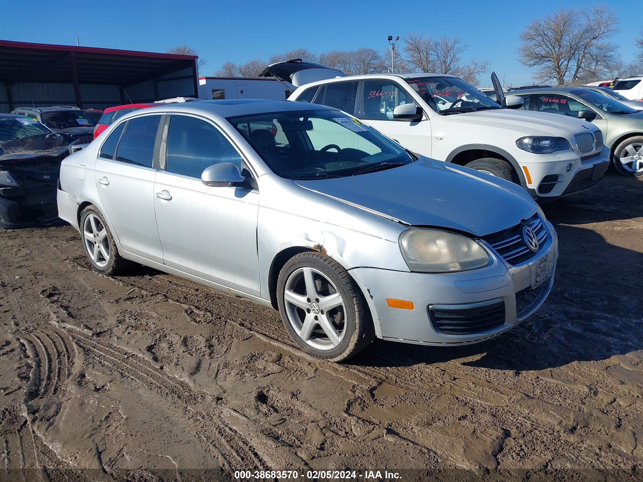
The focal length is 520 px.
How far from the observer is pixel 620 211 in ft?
22.6

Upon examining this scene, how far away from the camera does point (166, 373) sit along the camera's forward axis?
3289 mm

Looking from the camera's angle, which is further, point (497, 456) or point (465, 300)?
point (465, 300)

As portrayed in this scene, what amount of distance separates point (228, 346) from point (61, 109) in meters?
16.0

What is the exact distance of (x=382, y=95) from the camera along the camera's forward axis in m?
7.16

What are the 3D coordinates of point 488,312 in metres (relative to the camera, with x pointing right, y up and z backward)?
(0.94, -0.41, -2.92)

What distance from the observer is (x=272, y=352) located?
11.5 feet

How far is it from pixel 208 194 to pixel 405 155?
1667mm

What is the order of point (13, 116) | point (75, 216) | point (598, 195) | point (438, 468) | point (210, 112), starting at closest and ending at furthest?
point (438, 468)
point (210, 112)
point (75, 216)
point (598, 195)
point (13, 116)

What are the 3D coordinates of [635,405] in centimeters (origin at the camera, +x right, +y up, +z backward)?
(166, -87, -273)

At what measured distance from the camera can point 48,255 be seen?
605 centimetres

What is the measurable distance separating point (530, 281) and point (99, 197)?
376 cm

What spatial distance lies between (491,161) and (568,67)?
53495 mm

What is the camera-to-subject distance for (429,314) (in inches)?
113

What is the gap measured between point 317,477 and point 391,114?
18.3 feet

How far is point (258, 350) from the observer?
11.6ft

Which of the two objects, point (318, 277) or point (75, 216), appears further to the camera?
point (75, 216)

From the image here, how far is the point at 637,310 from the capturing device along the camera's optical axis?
385cm

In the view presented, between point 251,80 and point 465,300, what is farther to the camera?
point 251,80

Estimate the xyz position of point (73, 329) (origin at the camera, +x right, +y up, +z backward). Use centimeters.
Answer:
(-192, -68, -400)

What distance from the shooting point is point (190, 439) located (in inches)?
104

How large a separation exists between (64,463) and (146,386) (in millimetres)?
680

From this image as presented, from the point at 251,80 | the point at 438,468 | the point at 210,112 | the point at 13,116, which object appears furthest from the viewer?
the point at 251,80
